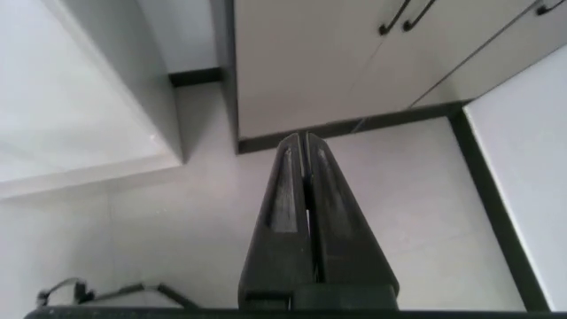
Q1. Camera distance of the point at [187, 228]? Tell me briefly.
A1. The z-distance from the camera to the point at [187, 228] is 87.5 centimetres.

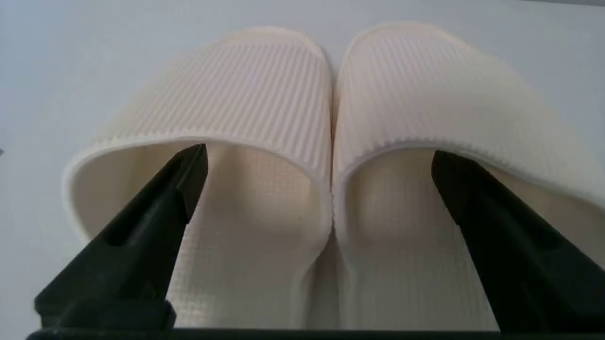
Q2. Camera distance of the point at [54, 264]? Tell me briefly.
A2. The z-distance from the camera to the point at [54, 264] is 14.4 centimetres.

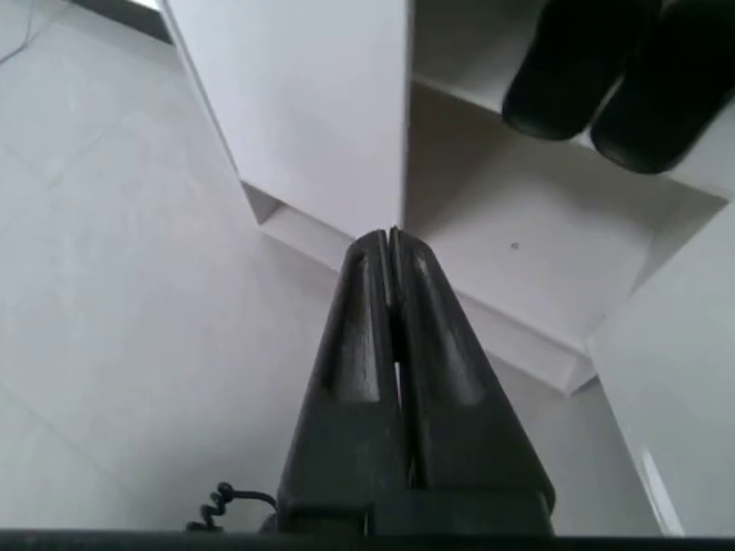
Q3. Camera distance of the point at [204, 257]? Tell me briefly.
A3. The z-distance from the camera to the point at [204, 257] is 84.2 centimetres.

